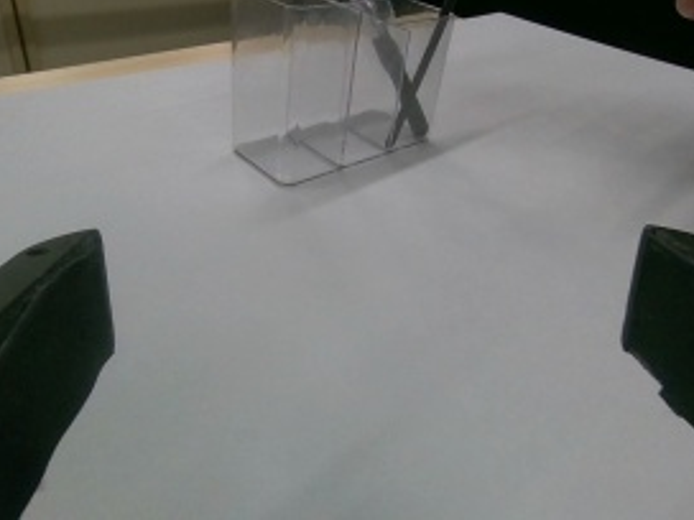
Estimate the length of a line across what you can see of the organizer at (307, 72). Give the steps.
Real span ≈ 13.0 cm
Opposite edges: (233, 77), (440, 77)
Span in the image = 440 − 233 = 207 px
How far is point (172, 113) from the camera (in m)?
0.387
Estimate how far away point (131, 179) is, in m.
0.312
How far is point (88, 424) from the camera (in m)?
0.183
